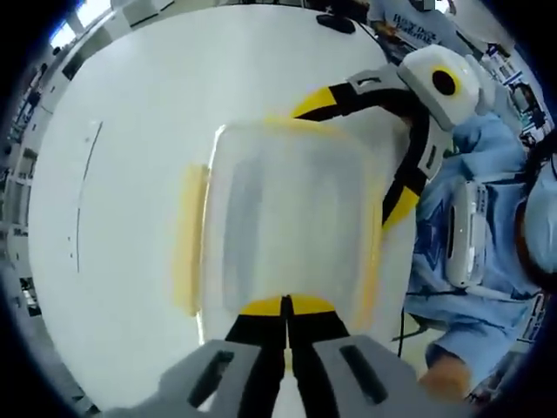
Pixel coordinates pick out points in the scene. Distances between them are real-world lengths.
- line length pixel (231, 208) to pixel (229, 88): 17.4cm
- real distance pixel (228, 243) to pixel (227, 293): 5.8cm
- pixel (229, 88) distance from lens: 21.5cm
- pixel (228, 243) range from camera: 19.3cm
- camera-to-pixel (227, 293) distance: 18.7cm
- depth reading for pixel (231, 208): 19.8cm
